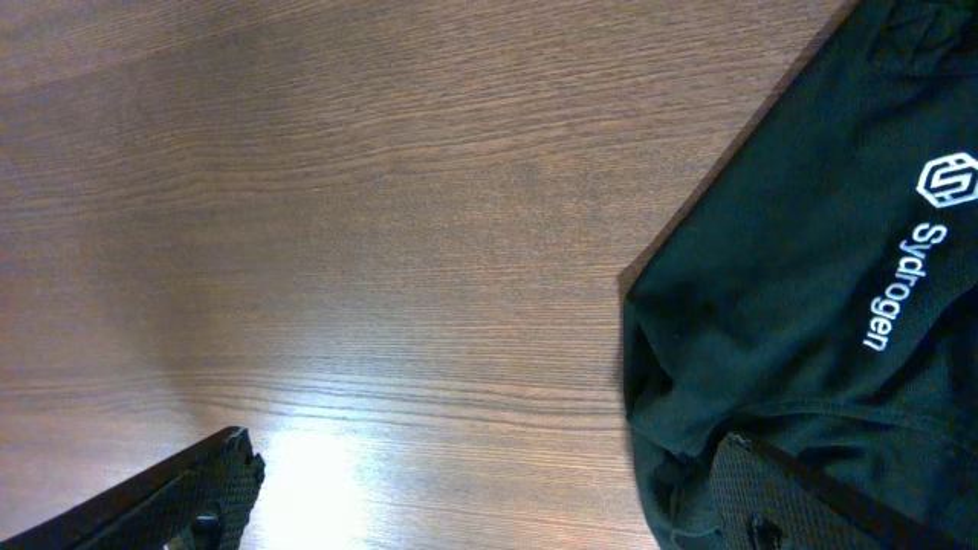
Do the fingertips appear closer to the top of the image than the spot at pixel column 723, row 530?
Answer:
Yes
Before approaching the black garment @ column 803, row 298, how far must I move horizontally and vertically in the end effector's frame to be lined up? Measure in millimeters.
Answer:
Right by 159 millimeters, then down by 43 millimeters
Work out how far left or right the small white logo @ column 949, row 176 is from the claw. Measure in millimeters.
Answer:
Right by 206 millimeters
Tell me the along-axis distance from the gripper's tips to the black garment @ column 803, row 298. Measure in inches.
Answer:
5.9 inches
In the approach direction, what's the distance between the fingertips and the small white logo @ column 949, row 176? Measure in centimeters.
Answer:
14.6 centimeters
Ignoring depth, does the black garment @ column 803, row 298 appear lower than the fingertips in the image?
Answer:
No
